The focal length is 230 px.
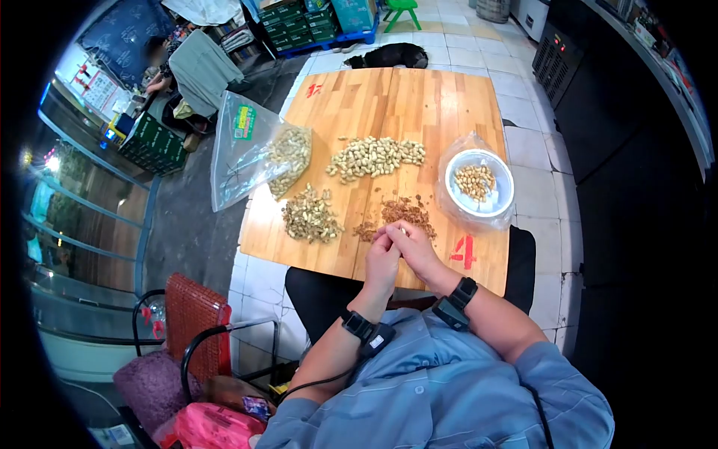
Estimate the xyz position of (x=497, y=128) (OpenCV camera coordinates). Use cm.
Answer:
(41.4, -31.1, 63.4)

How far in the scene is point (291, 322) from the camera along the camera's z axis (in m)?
1.161

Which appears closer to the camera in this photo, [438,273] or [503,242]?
[438,273]

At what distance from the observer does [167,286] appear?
871mm

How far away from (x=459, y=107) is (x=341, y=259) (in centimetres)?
62.7

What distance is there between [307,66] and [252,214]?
190.1 centimetres

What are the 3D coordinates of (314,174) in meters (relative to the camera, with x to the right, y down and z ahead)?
(-0.177, -0.148, 0.681)

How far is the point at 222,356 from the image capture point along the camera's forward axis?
2.401ft

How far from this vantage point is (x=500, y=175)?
0.523 meters

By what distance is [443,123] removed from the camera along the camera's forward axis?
662mm

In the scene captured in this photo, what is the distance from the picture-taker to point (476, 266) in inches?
20.80

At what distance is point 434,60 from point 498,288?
6.334 feet

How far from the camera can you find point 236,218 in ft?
4.576

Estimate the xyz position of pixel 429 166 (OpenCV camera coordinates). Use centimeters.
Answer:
(16.2, -15.9, 62.1)

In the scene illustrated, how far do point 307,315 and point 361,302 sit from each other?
0.832 feet

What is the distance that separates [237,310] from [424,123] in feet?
4.895

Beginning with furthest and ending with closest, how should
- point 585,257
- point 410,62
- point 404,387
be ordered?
point 410,62, point 585,257, point 404,387

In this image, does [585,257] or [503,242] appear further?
[585,257]

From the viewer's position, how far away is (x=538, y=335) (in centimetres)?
28.3

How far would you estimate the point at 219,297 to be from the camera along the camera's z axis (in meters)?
0.792

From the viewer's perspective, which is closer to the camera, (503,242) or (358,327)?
(358,327)

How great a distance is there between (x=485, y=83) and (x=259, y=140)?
0.841 meters

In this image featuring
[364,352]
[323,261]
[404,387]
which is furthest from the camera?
[323,261]
